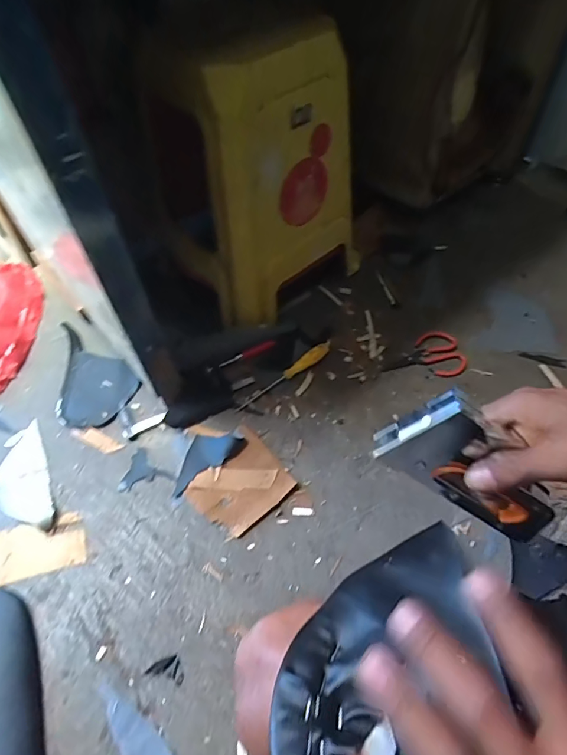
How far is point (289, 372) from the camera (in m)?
0.840
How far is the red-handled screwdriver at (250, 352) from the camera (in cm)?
88.8
